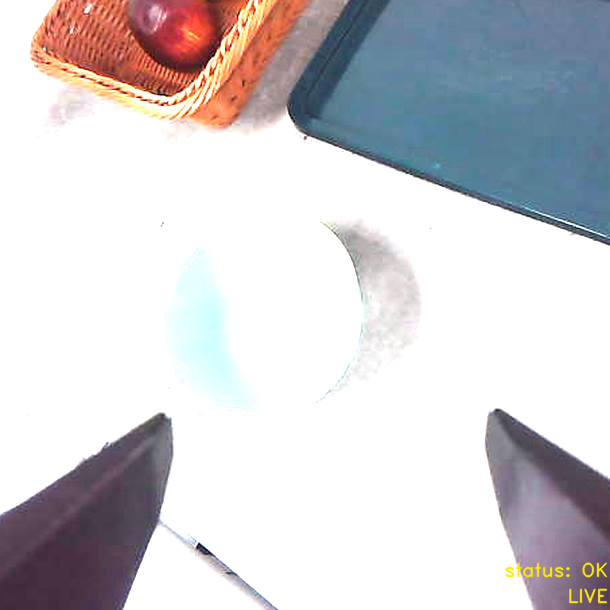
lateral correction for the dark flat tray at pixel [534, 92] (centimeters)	12.6 to the right
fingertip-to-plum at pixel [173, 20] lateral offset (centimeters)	10.9 to the left
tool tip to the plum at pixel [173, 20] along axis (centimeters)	36.0
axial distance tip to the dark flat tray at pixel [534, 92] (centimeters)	28.7
